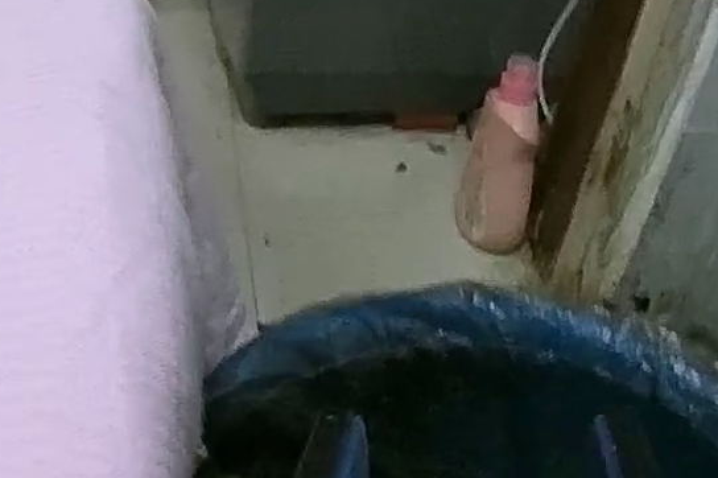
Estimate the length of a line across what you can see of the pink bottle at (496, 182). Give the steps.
Physical size ~ 23.9 cm
Edge pixels: (483, 253), (521, 56)
Size in the image = sqrt((521 - 483)**2 + (253 - 56)**2) = 201 px
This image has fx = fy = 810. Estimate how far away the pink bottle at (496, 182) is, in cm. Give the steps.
Distance from the camera = focal length * physical size / size in the image = 810 * 23.9 / 201 = 96.3 cm
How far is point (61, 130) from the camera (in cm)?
17.9
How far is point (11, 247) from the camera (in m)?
0.144
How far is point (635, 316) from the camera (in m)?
0.891
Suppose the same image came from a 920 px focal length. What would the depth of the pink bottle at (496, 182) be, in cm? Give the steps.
Distance from the camera = focal length * physical size / size in the image = 920 * 23.9 / 201 = 109.4 cm
